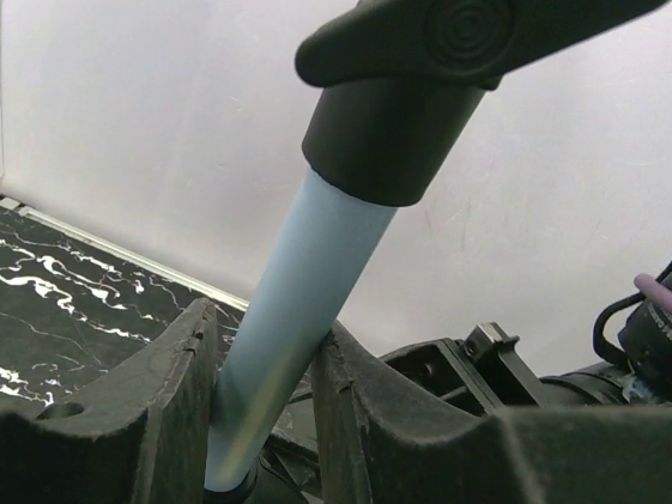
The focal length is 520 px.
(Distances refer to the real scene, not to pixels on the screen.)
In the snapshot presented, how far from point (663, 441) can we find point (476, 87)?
0.195 ft

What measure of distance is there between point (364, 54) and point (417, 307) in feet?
2.03

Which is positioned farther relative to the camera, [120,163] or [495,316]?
[495,316]

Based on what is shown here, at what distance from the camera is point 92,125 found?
23.55 inches

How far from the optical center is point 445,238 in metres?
0.62

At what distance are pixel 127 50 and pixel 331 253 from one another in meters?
0.55

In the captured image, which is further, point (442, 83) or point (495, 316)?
point (495, 316)

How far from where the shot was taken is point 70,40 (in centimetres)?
54.9

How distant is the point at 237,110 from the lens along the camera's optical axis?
0.57m

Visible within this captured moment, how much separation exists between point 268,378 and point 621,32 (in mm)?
516

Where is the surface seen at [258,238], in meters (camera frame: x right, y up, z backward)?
(-0.100, 0.017, -0.654)

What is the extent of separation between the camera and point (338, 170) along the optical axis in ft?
0.29

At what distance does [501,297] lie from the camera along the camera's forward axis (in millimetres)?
660

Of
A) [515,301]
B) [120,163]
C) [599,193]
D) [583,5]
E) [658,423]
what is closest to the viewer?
[658,423]

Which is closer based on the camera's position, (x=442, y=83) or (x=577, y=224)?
(x=442, y=83)

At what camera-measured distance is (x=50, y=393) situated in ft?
0.25

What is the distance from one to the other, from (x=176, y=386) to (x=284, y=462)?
0.10 meters

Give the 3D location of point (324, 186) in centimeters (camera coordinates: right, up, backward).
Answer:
(-0.2, 1.2, -9.3)

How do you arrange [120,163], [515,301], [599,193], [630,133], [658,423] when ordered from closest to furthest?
[658,423] → [630,133] → [599,193] → [120,163] → [515,301]

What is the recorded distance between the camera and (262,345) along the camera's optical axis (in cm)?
11.6

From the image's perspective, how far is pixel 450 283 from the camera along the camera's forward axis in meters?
0.66

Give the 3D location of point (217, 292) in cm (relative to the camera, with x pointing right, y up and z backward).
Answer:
(-15.4, -5.3, -65.8)

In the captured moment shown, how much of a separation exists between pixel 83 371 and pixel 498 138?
1.750 feet
